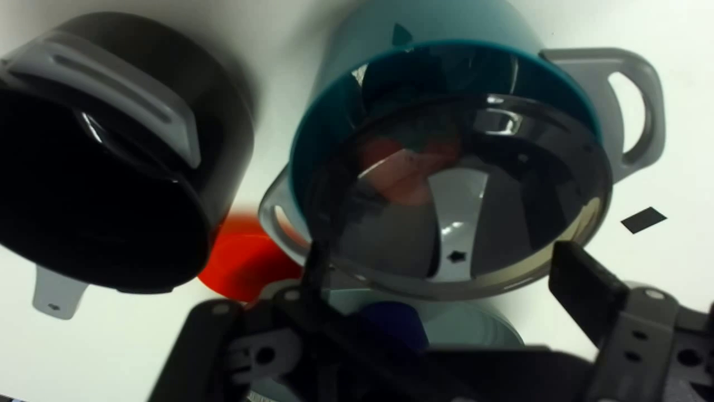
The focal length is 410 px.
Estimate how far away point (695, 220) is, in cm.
26.9
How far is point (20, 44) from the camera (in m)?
0.209
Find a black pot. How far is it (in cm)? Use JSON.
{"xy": [127, 124], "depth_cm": 13.9}
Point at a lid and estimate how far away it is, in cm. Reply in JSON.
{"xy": [467, 180], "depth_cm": 13.3}
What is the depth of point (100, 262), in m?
0.207
